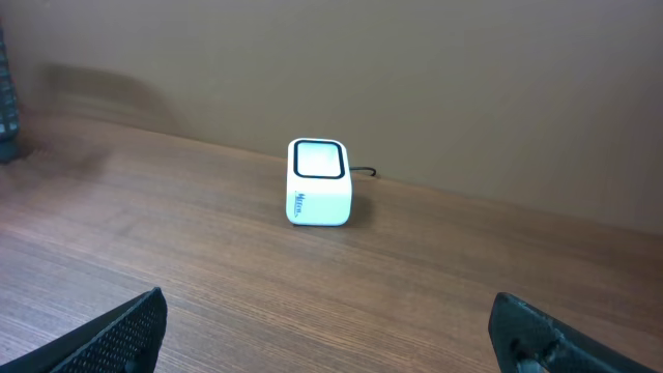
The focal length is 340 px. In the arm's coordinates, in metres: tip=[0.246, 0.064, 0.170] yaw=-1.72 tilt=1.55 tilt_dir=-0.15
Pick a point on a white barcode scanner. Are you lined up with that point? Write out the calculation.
White barcode scanner: pixel (318, 201)
Where the gripper would land, going straight down: below the image
Error right in the image ≈ -0.002 m
Error up in the image ≈ 0.330 m
Image right, in the arm's axes = (cos(yaw), sin(yaw)) = (cos(-1.72), sin(-1.72)) = (-0.149, -0.989)
Image up, in the arm's axes = (-sin(yaw), cos(yaw)) = (0.989, -0.149)
Move = error right × image right + error up × image up = -0.002 × (-0.149, -0.989) + 0.330 × (0.989, -0.149) = (0.327, -0.047) m
New position = tip + move = (0.246, 0.064) + (0.327, -0.047) = (0.573, 0.017) m
Length of the move = √(0.327² + (-0.047)²) = 0.330 m
Lined up (within 0.02 m)? 0.330 ≥ 0.02, so no
